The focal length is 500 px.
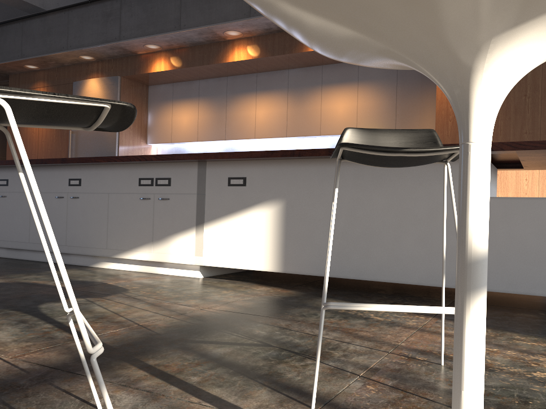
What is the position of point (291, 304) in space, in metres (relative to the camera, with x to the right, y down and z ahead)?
(0.10, 0.58, 2.87)

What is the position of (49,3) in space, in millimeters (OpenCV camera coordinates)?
(-3353, -3024, 7714)

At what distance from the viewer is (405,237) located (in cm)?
311

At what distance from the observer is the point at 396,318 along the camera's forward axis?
8.35ft

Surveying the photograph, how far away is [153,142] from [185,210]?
402 cm

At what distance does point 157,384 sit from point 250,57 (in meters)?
5.30

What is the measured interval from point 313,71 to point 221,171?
3108mm

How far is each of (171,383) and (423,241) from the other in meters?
2.00

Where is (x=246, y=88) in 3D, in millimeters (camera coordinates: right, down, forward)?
(-363, -1595, 6911)

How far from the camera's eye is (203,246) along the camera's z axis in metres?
3.88

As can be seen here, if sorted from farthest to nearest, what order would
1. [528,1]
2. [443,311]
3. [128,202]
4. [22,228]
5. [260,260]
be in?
[22,228]
[128,202]
[260,260]
[443,311]
[528,1]

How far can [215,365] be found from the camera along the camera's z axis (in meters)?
1.69

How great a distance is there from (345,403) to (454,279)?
5.96 feet

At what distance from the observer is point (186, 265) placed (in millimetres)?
4022

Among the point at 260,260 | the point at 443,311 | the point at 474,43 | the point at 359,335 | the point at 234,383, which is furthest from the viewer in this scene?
the point at 260,260

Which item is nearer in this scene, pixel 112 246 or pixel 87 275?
pixel 87 275

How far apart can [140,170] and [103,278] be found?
0.96 meters

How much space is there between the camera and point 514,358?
1.84 m

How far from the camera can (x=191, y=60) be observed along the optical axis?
670 cm

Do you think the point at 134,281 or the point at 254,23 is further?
the point at 254,23

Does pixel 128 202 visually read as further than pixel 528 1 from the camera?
Yes

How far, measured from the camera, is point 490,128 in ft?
2.70

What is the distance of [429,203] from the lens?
3.04 meters
